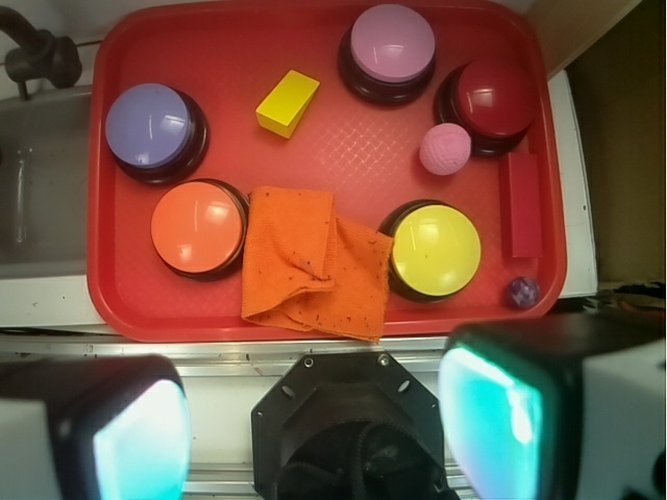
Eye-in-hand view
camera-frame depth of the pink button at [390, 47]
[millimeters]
272 mm
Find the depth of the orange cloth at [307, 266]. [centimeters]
26.2 cm
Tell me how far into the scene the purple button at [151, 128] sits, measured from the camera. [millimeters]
270 mm
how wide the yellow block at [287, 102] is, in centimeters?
3.3 cm
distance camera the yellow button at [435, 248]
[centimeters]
26.8 cm
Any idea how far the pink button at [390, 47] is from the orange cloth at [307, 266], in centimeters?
19.0 cm
